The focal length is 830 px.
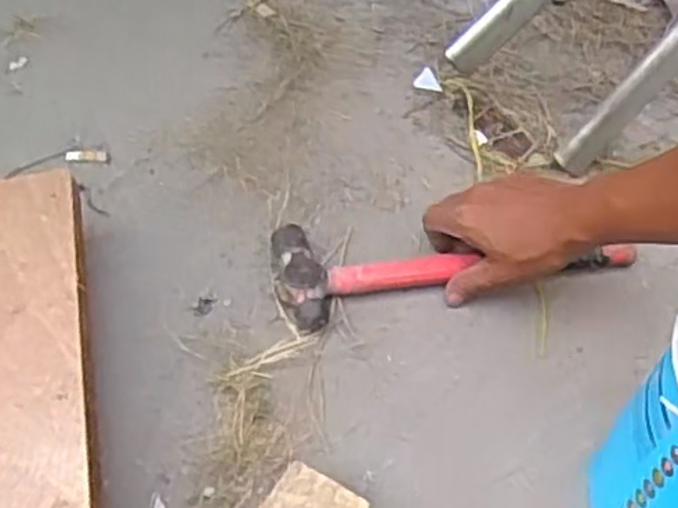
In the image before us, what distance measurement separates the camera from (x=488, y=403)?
0.609 m

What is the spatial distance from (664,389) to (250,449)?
267 millimetres

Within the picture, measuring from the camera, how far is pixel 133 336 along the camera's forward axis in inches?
24.34

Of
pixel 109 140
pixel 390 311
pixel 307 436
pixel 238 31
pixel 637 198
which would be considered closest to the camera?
pixel 637 198

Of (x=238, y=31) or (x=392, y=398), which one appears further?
(x=238, y=31)

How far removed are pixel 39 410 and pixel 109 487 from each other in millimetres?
81

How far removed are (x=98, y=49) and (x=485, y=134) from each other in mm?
367

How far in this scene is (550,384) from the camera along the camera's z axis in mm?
627

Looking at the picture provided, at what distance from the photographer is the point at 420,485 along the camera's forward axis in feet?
1.843

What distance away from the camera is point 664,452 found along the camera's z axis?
460 millimetres

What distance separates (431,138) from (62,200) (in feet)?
1.131

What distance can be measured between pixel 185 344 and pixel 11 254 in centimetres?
13.3

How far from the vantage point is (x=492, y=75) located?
841 millimetres

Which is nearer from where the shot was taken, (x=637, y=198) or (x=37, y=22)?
(x=637, y=198)

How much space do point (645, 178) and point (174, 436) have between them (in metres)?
0.354

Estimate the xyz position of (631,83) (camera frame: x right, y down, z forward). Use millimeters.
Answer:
(261, -152, 733)

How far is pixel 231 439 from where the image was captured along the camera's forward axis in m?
0.564

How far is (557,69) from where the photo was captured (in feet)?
2.860

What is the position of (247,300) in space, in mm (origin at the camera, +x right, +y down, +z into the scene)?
(-70, 36, 648)

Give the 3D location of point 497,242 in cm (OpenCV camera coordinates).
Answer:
(11.8, -0.9, 61.5)

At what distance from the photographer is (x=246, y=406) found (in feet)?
1.907

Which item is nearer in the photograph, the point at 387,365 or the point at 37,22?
the point at 387,365

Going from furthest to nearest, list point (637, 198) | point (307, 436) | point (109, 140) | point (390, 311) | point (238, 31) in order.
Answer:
1. point (238, 31)
2. point (109, 140)
3. point (390, 311)
4. point (307, 436)
5. point (637, 198)
